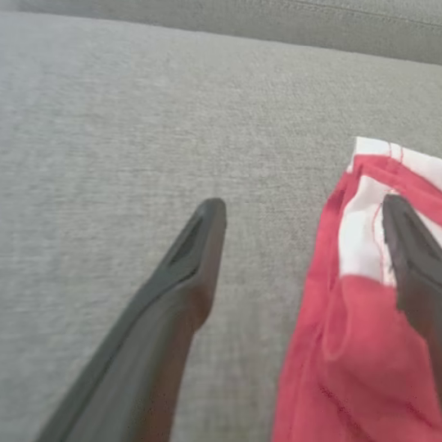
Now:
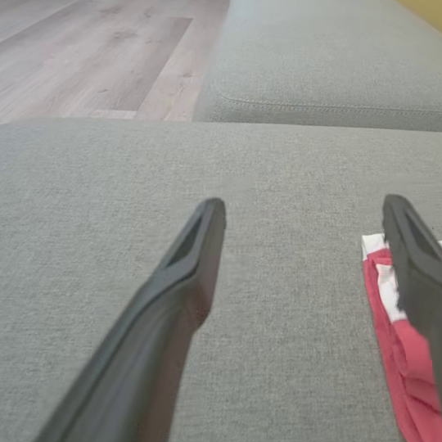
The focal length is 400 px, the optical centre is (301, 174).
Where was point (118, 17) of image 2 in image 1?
out of view
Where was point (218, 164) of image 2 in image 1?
out of view
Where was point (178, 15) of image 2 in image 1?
out of view
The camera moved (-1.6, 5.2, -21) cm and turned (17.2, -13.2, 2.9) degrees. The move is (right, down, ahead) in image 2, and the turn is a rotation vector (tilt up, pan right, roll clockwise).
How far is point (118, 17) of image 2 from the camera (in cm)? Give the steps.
Match in image 1: out of view, so can't triangulate
Depth ≈ 215.8 cm
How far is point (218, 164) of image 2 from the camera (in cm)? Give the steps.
Match in image 1: out of view, so can't triangulate
Depth ≈ 35.2 cm
